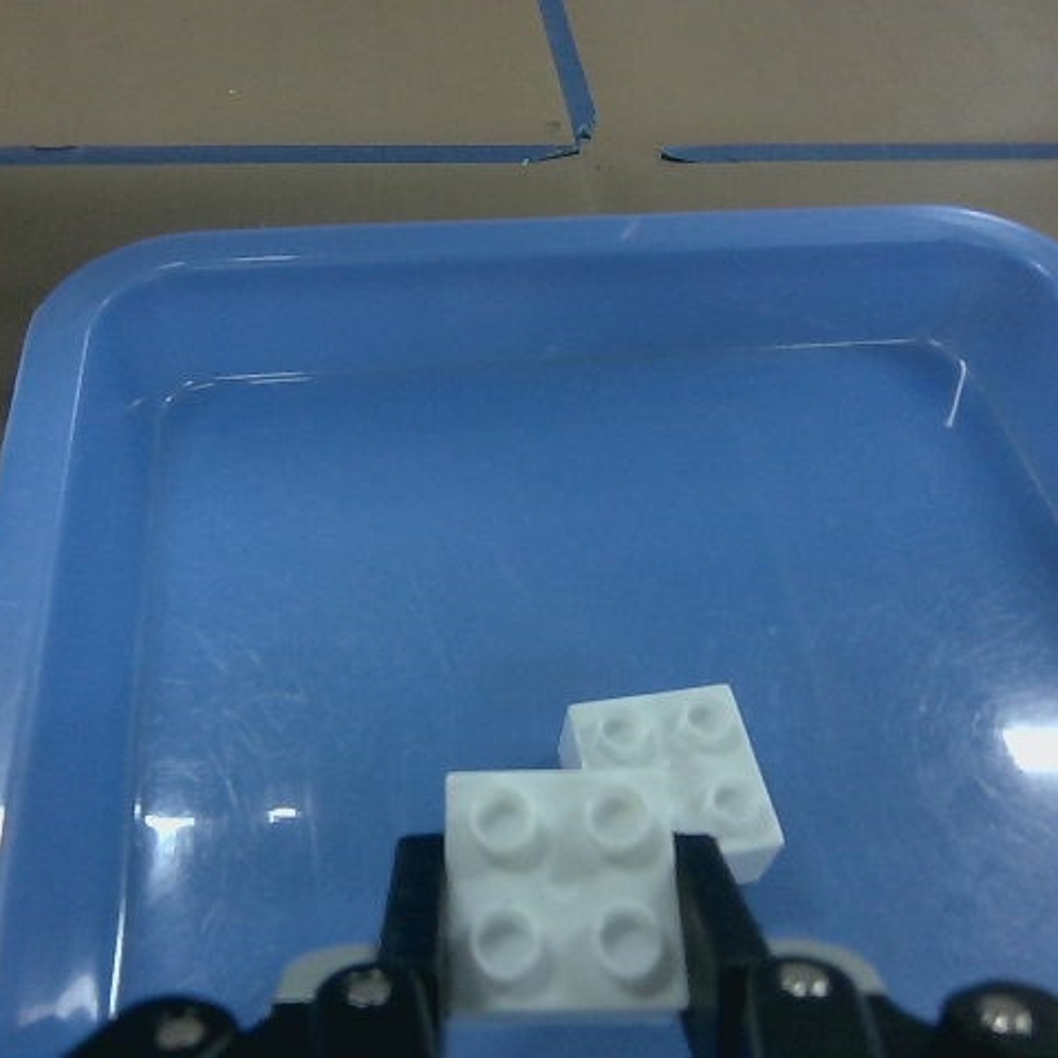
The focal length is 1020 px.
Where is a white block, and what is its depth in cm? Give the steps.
Location: (560, 887)
Endpoints: (563, 773), (567, 1015)
Size in pixels = sqrt((567 - 563)^2 + (1015 - 773)^2) = 242 px
Physical size: about 3.1 cm
Distance = focal length * physical size / size in pixels = 1020 * 3.1 / 242 = 13.1 cm
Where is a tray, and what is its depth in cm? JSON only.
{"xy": [360, 497], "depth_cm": 24.4}
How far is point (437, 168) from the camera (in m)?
0.333
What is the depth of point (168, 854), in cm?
19.0
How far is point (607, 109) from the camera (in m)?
0.360
